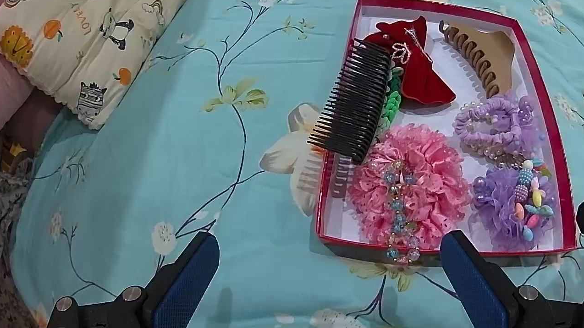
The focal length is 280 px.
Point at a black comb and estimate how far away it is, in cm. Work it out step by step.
Position in the image: (356, 102)
Endpoints: (331, 89), (382, 111)
Size in pixels = sqrt((382 - 331)^2 + (111 - 89)^2) = 56 px
Real size ≈ 4.8 cm
Depth = focal length * real size / size in pixels = 280 * 4.8 / 56 = 24.0 cm
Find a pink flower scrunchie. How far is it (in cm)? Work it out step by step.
Position in the image: (411, 180)
Endpoints: (372, 244), (446, 140)
Size in pixels = sqrt((446 - 372)^2 + (244 - 140)^2) = 128 px
Real size ≈ 9.5 cm
Depth = focal length * real size / size in pixels = 280 * 9.5 / 128 = 20.8 cm
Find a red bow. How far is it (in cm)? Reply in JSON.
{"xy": [416, 64], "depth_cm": 26.7}
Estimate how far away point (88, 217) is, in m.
0.24
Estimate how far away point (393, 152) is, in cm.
22.0
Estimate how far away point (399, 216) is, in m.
0.19
